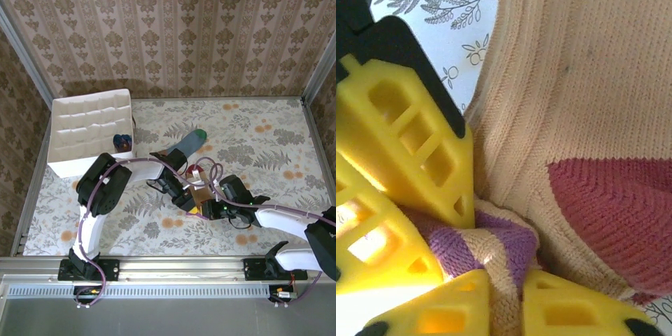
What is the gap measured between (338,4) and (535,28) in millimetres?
60

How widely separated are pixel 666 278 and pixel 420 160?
72 mm

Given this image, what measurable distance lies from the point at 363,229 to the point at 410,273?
0.019 meters

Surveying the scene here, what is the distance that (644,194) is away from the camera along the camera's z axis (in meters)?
0.083

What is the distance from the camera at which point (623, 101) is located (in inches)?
3.64

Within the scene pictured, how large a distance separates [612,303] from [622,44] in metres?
0.073

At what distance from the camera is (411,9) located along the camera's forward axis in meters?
0.152

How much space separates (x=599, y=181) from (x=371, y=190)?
6.1 centimetres

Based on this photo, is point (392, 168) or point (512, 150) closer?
point (392, 168)

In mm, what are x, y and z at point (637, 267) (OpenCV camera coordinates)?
(35, 26, 81)

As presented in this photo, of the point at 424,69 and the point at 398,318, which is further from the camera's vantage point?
the point at 424,69

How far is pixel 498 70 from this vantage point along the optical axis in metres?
0.109

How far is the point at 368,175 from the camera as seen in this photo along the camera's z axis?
93mm

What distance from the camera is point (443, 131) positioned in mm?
92

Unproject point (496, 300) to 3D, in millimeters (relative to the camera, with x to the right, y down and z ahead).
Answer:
(-2, 33, 77)

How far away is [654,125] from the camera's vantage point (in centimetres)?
8.9

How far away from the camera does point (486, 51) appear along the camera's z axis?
0.383 ft

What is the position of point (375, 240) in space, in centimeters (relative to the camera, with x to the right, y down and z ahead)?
(-3.4, 1.9, 8.2)

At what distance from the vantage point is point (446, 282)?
0.273 feet

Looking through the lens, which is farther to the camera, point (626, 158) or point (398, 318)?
point (626, 158)
